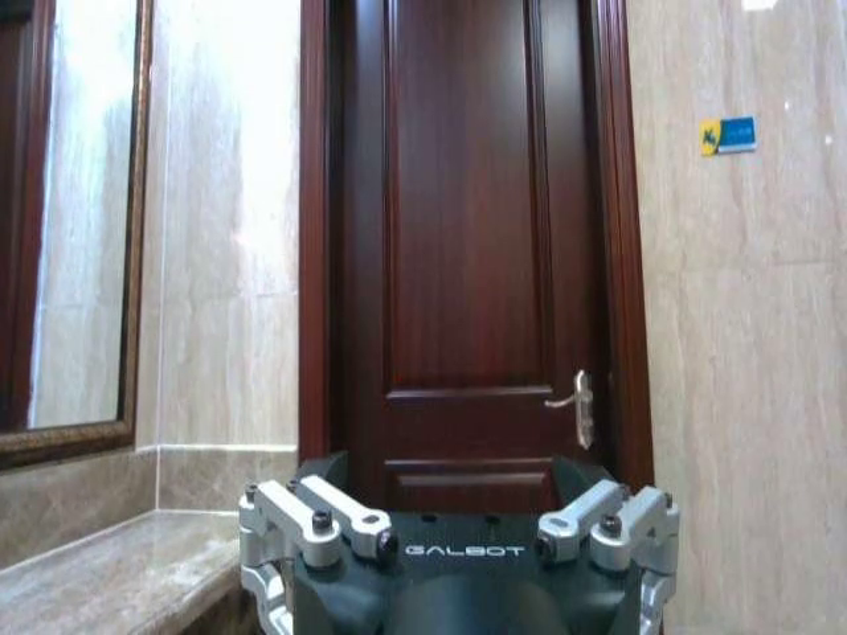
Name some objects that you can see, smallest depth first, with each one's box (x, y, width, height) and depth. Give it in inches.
blue and yellow sign: [700, 116, 57, 40], 42.1 in
dark brown wooden door: [332, 0, 277, 511], 46.9 in
framed mirror: [0, 0, 152, 468], 50.5 in

